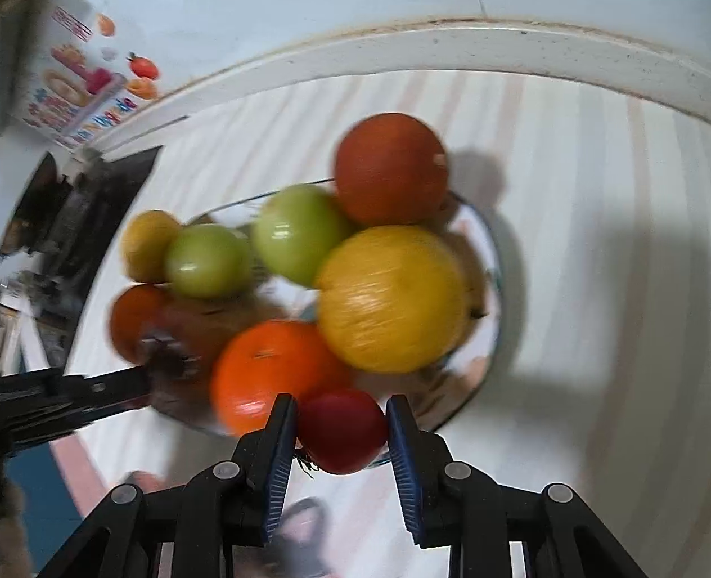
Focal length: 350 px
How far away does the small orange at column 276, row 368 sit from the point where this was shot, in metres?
0.13
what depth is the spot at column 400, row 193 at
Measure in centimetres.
13
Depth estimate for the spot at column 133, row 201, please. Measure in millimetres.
405
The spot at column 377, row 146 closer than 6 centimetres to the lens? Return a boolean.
false
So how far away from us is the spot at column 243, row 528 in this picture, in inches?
2
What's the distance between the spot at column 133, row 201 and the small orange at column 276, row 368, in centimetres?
42
